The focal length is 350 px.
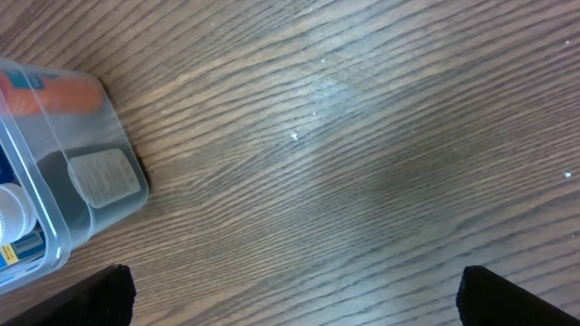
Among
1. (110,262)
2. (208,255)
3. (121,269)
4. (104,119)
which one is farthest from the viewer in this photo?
(110,262)

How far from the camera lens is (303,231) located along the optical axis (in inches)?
10.00

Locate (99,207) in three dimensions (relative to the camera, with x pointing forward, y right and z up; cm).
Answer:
(21.8, -11.8, -2.8)

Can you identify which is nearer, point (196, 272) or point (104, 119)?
point (104, 119)

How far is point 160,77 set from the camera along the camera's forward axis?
0.26 meters

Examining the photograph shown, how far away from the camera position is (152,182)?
274 mm

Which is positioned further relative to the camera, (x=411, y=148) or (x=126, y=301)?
(x=411, y=148)

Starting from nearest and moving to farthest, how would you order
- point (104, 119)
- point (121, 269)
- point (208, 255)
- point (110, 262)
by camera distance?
point (121, 269) → point (104, 119) → point (208, 255) → point (110, 262)

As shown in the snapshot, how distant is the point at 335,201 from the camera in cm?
24.5

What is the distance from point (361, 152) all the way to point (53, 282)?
0.29 m

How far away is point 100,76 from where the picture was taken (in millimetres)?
267

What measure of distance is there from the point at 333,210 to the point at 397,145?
62mm

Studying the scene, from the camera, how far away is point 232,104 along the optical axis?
0.25m

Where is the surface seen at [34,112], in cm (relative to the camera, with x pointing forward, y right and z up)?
(19.6, -14.4, 2.9)

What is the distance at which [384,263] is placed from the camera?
0.804 feet

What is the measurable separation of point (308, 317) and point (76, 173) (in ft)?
0.62

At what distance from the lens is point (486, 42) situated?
0.679 ft

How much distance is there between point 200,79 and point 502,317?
0.23m

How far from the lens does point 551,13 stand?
19.7 cm

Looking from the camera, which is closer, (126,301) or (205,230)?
(126,301)

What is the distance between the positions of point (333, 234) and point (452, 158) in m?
0.09

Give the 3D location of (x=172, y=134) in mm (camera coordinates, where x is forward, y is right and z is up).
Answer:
(263, -88, 21)

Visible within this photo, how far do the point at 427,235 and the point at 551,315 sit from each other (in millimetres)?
177
